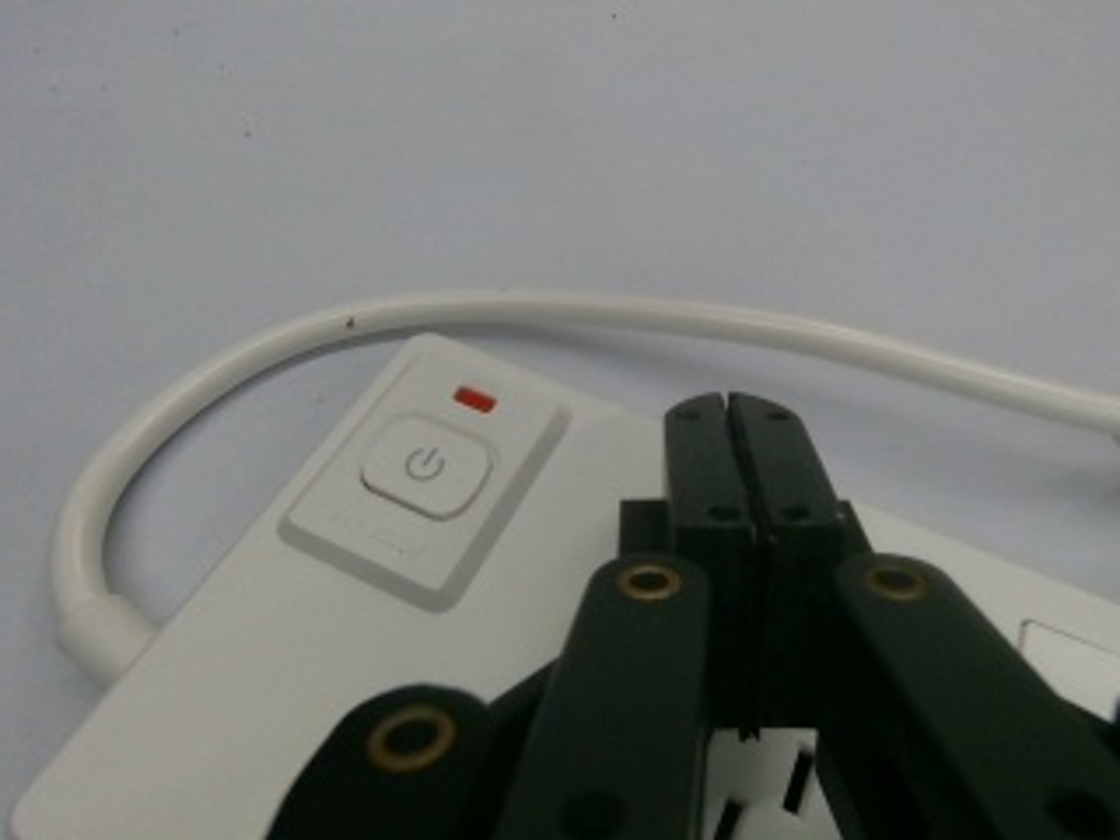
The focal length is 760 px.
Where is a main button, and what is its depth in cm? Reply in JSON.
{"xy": [428, 463], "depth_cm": 11.3}
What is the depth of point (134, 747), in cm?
9.2
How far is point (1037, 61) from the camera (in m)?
0.242
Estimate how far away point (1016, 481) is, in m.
0.151
